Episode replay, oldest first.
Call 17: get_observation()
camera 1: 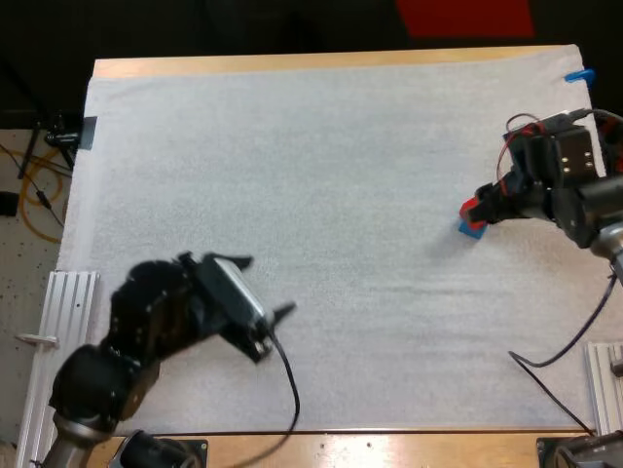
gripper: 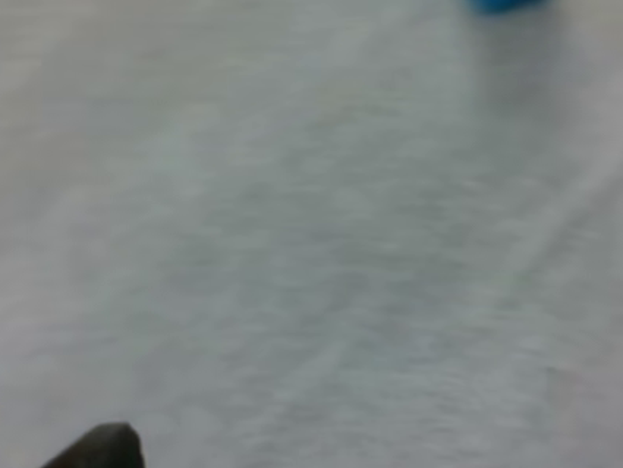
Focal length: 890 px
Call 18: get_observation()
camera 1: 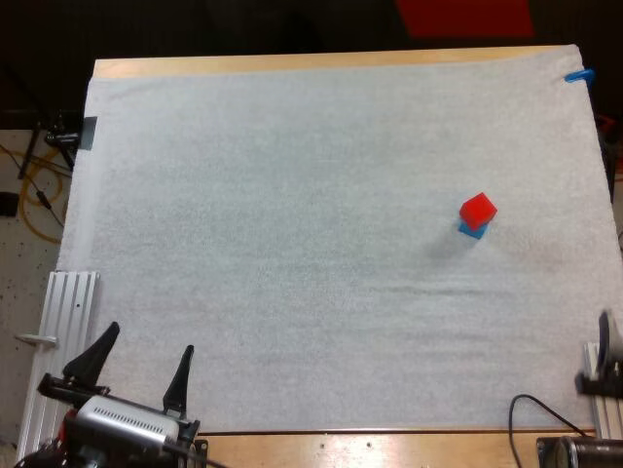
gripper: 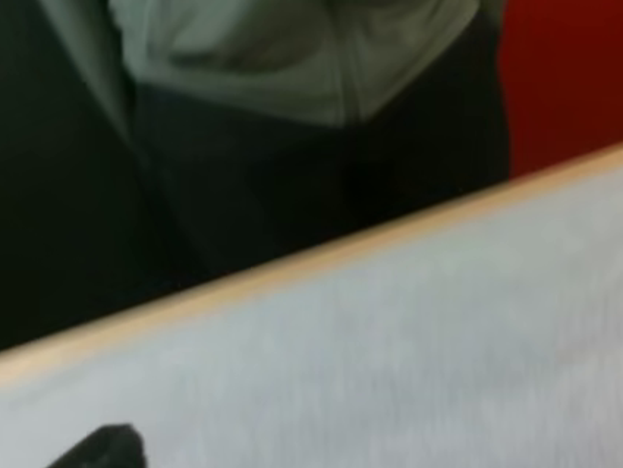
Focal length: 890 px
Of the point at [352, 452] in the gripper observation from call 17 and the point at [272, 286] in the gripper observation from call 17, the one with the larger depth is the point at [272, 286] in the gripper observation from call 17.
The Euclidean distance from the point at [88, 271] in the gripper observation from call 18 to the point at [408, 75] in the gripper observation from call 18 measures 54.3 cm.
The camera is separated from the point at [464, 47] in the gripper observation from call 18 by 83.7 cm.
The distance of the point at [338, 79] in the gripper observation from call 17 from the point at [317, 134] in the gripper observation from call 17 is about 3.6 cm.
